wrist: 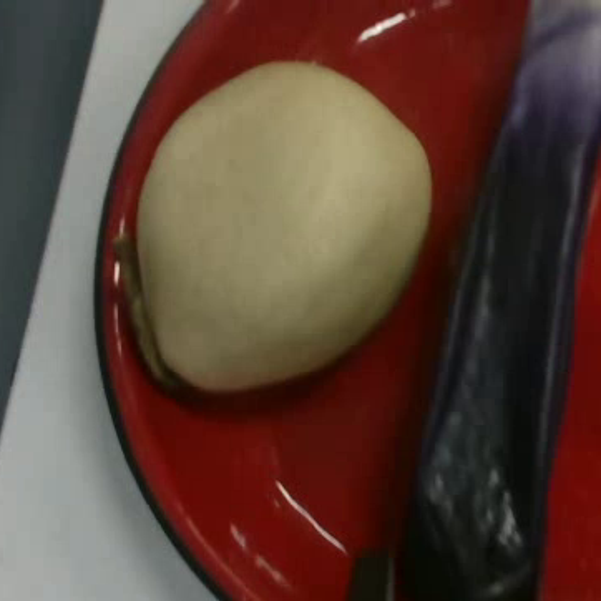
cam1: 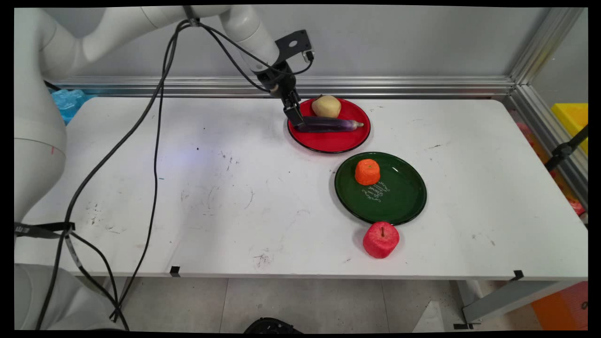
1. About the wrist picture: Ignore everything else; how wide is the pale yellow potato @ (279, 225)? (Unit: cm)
7.2 cm
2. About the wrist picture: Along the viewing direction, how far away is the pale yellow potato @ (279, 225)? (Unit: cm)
24.8 cm
